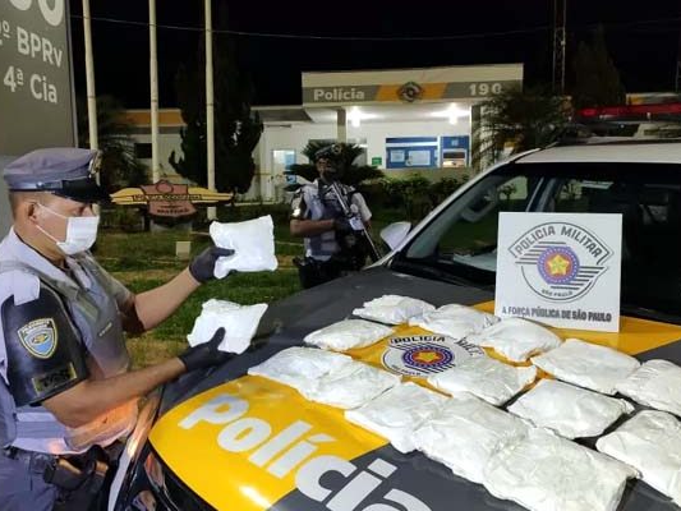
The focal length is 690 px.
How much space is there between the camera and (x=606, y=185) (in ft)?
9.04

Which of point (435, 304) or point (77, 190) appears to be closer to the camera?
point (77, 190)

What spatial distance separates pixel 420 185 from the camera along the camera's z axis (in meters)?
18.6

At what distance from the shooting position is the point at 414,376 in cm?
179

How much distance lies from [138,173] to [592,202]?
17.4 meters

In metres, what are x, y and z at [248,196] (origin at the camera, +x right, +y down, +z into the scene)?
(-3.16, -2.04, 23.55)

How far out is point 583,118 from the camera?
2842 millimetres

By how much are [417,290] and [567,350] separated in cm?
74

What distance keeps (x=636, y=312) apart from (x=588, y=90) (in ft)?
74.6

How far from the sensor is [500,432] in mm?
1481

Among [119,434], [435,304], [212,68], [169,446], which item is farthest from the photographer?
[212,68]

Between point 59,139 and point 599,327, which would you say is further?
point 59,139

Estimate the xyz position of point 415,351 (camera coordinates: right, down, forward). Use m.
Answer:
(0.21, 0.27, 1.96)

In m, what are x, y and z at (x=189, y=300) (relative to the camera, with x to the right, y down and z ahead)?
(-1.56, 0.47, 7.08)

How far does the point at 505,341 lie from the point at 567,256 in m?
0.48

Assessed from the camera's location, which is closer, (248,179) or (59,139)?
(59,139)

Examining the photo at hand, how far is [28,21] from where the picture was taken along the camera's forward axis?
2.51 m

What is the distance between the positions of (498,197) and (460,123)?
1996 cm

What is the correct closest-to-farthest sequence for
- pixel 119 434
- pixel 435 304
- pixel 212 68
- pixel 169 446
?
pixel 169 446 < pixel 119 434 < pixel 435 304 < pixel 212 68

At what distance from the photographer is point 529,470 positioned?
1332 millimetres

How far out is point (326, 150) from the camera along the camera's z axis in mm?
5370

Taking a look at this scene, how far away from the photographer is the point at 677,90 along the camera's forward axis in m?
21.6

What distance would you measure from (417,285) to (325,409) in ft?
3.49
